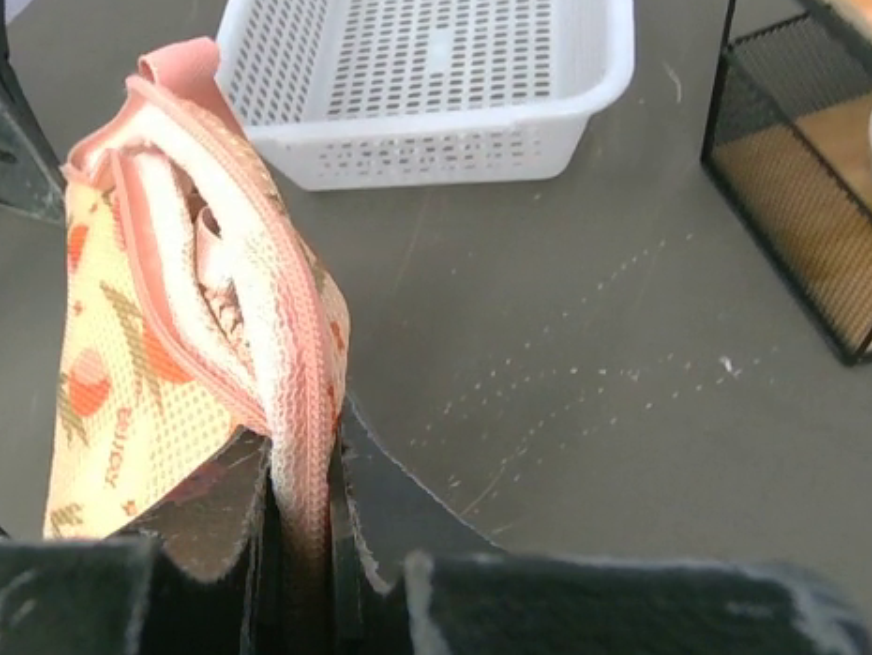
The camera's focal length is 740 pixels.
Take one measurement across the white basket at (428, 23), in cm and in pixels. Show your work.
Physical size ≈ 26.5 cm
Opposite edges: (225, 15), (631, 15)
Size in pixels = 631 - 225 = 406 px
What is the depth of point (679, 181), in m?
0.471
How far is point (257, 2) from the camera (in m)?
0.537
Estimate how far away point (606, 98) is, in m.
0.387
